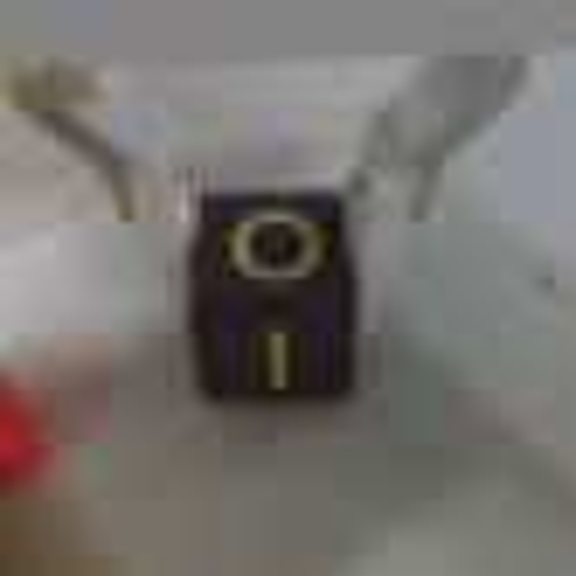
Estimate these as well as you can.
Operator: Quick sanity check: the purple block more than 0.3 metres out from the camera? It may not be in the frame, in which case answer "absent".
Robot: No.
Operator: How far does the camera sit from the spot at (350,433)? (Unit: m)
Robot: Around 0.170 metres.
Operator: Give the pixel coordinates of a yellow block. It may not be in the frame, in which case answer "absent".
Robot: absent
